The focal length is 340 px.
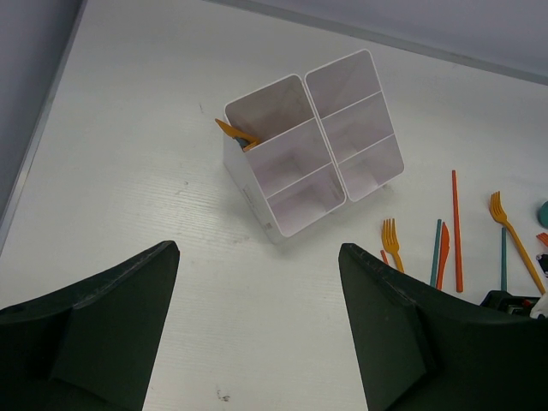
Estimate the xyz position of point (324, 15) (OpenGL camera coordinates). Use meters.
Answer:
(0.090, 0.330, -0.562)

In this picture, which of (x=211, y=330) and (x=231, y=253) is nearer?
(x=211, y=330)

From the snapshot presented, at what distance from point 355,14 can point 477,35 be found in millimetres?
211

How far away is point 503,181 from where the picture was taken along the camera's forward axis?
0.534m

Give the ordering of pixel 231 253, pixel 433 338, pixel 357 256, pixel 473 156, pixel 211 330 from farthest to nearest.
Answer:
pixel 473 156
pixel 231 253
pixel 211 330
pixel 357 256
pixel 433 338

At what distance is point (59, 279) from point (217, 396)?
231 mm

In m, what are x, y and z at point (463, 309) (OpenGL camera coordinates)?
(0.043, -0.022, -0.074)

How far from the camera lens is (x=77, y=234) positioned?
0.407 m

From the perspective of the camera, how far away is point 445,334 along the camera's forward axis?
61 millimetres

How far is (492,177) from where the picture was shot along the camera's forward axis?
53.2 centimetres

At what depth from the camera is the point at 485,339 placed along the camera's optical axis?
0.049m

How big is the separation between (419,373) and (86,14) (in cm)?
60.3

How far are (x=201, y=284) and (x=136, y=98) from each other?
27.3 cm

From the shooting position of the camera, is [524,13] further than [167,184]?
Yes

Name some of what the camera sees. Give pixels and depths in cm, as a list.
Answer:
- white six-compartment plastic tray [257,193]: 37.5 cm

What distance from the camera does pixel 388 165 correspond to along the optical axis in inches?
17.74

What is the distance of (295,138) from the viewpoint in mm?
394

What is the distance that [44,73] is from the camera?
465 millimetres
